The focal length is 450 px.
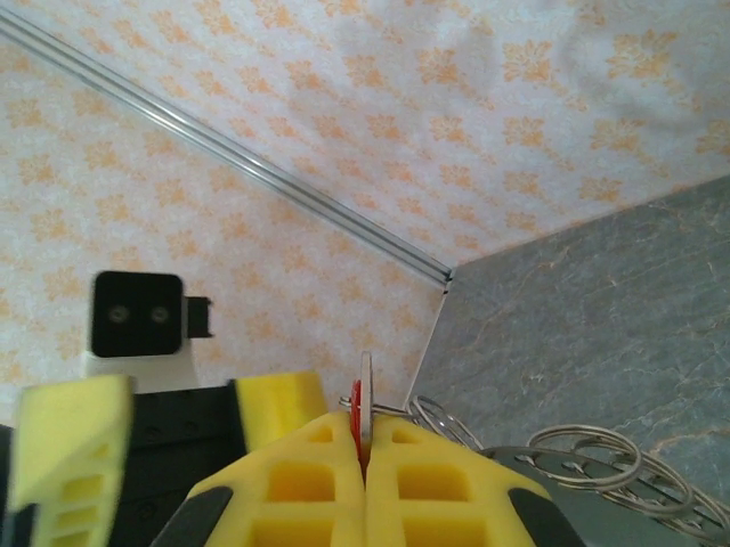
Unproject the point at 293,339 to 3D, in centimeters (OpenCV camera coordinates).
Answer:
(-13.8, 12.6, 81.4)

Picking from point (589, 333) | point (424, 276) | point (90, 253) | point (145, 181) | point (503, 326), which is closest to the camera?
point (589, 333)

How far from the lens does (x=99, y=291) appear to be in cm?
20.6

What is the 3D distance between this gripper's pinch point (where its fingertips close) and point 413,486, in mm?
23

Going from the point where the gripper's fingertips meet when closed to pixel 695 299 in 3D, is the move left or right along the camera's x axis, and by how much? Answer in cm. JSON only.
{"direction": "right", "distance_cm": 29.5}

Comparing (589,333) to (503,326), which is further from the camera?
(503,326)

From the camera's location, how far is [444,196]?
0.695 meters

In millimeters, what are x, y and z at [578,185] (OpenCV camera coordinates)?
(258, -104, 547)

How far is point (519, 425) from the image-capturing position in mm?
515

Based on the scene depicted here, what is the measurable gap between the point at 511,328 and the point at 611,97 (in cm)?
31.8

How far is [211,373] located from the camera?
752 millimetres

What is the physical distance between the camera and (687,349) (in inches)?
15.15

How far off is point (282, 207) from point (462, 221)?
1.112 feet

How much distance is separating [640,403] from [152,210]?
0.748m

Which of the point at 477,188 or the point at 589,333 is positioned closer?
the point at 589,333

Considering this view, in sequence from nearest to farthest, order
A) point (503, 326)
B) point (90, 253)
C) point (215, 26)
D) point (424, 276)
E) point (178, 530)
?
point (178, 530)
point (215, 26)
point (503, 326)
point (90, 253)
point (424, 276)

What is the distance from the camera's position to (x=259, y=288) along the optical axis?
0.806 metres

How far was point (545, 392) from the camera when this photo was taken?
19.91 inches

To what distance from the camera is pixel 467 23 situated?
414 mm

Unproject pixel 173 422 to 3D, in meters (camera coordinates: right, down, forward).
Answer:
(-0.087, 0.068, 0.196)

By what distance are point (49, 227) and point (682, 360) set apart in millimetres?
853

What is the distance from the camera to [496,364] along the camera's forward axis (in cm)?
60.9

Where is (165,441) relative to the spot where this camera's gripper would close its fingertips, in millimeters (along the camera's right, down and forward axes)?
(-88, 39, 97)

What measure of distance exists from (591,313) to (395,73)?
352 millimetres

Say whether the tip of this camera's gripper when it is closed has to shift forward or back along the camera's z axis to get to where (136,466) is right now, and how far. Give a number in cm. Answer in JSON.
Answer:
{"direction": "forward", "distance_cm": 8.8}

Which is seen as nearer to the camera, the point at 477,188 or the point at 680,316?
the point at 680,316

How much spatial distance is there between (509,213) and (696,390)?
356 mm
